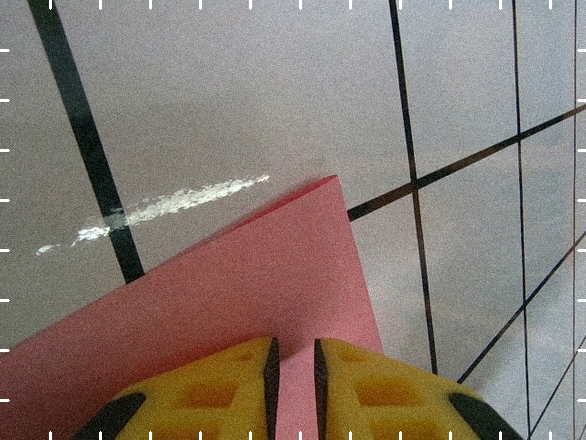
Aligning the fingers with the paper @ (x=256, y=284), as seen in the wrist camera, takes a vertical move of 1.9 centimeters up.
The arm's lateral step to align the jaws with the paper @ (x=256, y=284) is 1.0 centimeters to the left.
